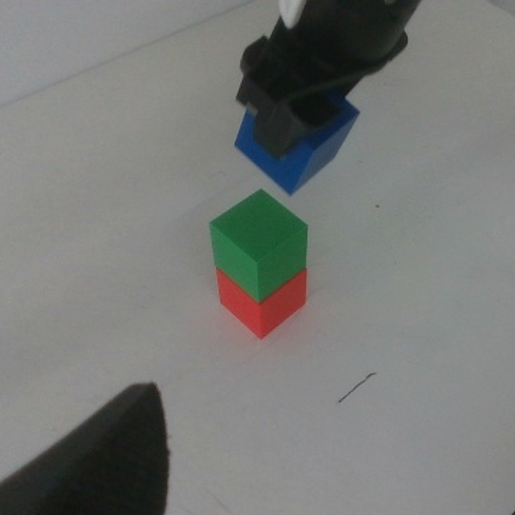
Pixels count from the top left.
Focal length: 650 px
Query: Left or right: which way must the jaws travel to line up with the green cube near (259,239)?
Result: Left
Query: The blue cube near (293,170) closer than 20cm to the fingertips?
Result: Nope
Query: What's the forward offset of the green cube near (259,239) from the fingertips along the tool axis, in centimeters?
Result: About 32.7cm
